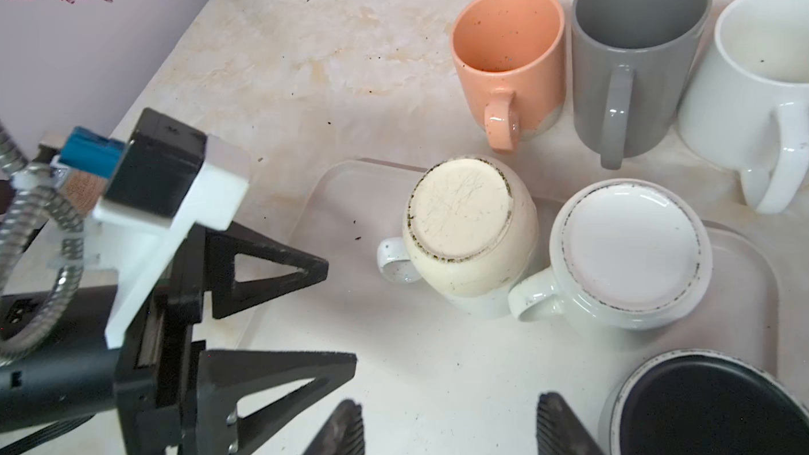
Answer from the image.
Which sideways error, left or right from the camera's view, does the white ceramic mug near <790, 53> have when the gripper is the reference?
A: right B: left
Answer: A
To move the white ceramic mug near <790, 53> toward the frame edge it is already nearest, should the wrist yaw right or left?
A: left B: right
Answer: A
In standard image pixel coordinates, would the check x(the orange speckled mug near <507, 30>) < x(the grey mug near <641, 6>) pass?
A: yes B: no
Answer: A
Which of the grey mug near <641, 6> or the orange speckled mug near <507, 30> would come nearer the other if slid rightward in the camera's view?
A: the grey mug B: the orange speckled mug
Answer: B
